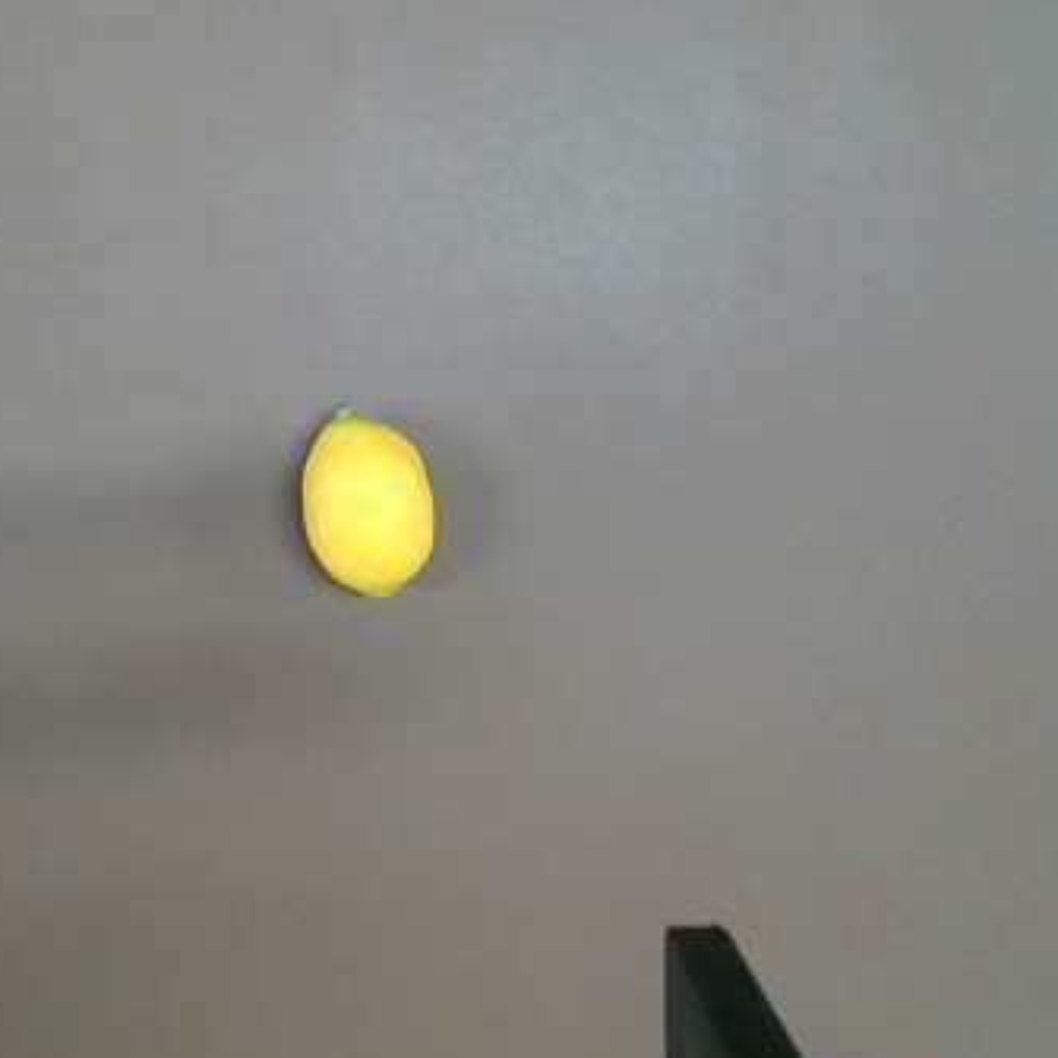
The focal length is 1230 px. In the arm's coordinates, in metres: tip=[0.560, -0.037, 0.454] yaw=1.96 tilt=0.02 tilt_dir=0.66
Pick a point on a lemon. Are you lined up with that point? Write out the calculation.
Lemon: pixel (371, 519)
Going straight down, the gripper lands at: (354, 518)
Offset right in the picture ~ 0.007 m
Offset up in the picture ~ -0.001 m
Picture right, in the arm's axes = (cos(yaw), sin(yaw)) = (cos(1.96), sin(1.96)) = (-0.379, 0.925)
Picture up, in the arm's axes = (-sin(yaw), cos(yaw)) = (-0.925, -0.379)
Move = offset right * picture right + offset up * picture up = 0.007 * (-0.379, 0.925) + (-0.001) * (-0.925, -0.379) = (-0.002, 0.007) m
New position = tip + move = (0.560, -0.037) + (-0.002, 0.007) = (0.558, -0.030) m
Length of the move = sqrt((-0.002)**2 + 0.007**2) = 0.007 m
Lined up (within 0.02 m)? 0.007 < 0.02, so yes
